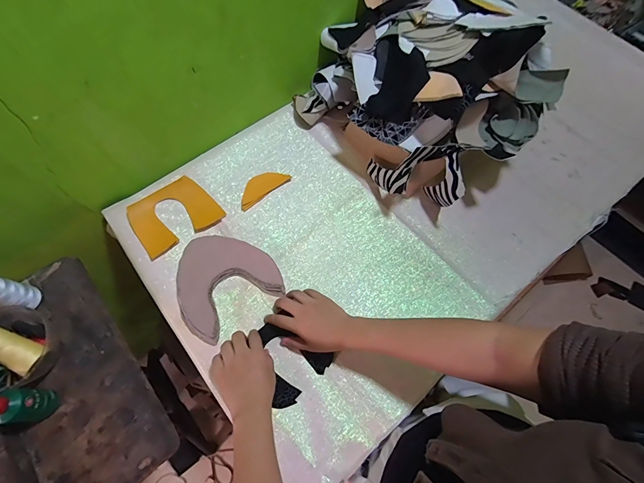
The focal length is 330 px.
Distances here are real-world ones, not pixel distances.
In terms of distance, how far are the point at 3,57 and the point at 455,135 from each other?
60.0 cm

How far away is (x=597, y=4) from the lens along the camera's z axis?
942mm

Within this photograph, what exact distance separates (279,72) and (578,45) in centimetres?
73.1

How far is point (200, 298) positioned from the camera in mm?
544

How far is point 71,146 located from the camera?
504mm

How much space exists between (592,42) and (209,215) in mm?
962

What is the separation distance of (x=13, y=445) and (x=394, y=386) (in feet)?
1.800

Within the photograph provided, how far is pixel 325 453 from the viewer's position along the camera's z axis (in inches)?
18.74

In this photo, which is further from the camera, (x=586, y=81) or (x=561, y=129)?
(x=586, y=81)

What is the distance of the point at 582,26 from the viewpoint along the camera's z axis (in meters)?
0.790

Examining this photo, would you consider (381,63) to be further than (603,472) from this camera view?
Yes

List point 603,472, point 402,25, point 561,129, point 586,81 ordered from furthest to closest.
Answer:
1. point 586,81
2. point 561,129
3. point 402,25
4. point 603,472

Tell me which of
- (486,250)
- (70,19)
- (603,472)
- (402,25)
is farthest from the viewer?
(486,250)

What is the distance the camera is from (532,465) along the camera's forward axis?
0.700 ft

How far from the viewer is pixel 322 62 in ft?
2.272

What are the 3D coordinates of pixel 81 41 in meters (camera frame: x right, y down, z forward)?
(-0.301, -0.251, 0.414)

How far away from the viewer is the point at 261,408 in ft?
1.362

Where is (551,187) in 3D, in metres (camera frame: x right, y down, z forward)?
(0.450, -0.106, 0.647)

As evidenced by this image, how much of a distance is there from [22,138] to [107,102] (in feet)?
0.384

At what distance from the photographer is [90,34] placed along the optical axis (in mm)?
415

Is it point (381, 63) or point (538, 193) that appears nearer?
point (381, 63)

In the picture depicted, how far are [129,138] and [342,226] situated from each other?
399mm

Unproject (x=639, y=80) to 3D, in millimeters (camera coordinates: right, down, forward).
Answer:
(728, -370, 756)
